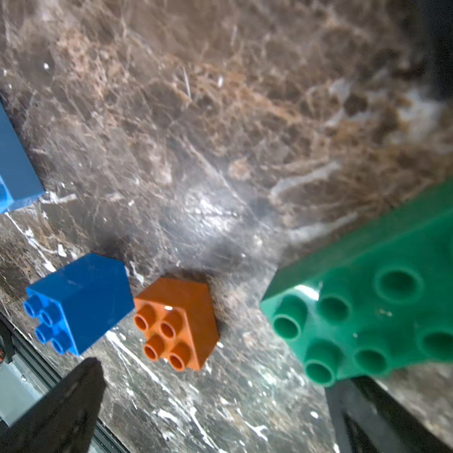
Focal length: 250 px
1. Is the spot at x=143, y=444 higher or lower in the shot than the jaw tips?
Lower.
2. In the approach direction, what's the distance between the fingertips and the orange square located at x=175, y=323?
Roughly 1.6 cm.
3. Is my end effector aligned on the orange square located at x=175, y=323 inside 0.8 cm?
No.
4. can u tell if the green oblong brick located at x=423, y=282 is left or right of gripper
Right.
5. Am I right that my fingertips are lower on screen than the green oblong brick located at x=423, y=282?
Yes.
